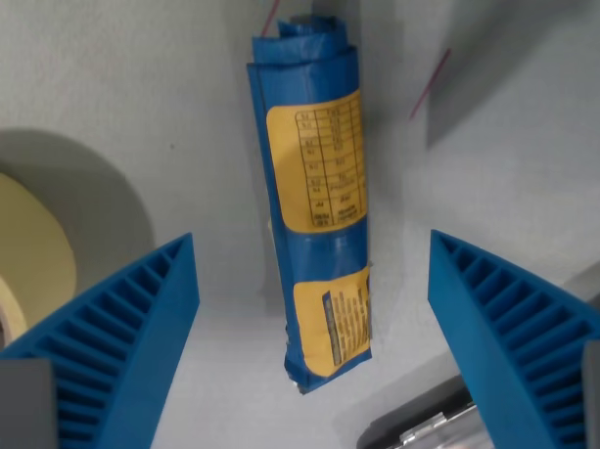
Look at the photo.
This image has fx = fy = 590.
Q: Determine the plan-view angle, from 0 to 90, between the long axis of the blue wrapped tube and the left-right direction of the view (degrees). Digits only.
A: 85
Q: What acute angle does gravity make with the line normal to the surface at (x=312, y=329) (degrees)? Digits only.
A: 6
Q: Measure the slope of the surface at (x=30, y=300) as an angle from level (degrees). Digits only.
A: 87
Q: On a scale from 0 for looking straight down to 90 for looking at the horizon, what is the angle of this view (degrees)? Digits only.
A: 25
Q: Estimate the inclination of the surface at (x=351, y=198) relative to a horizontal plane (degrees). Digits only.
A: 34
